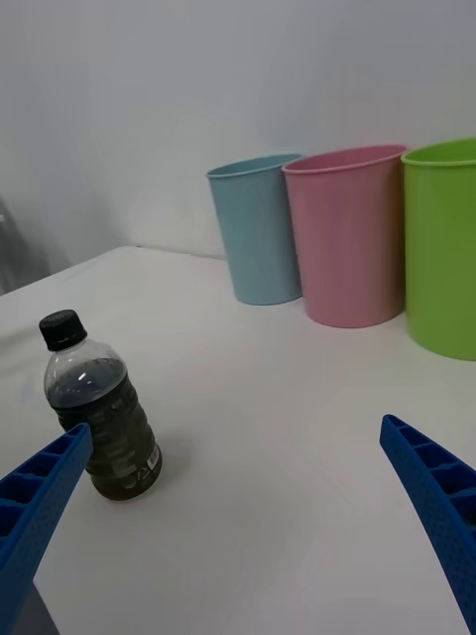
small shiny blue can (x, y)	not visible
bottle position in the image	[99, 409]
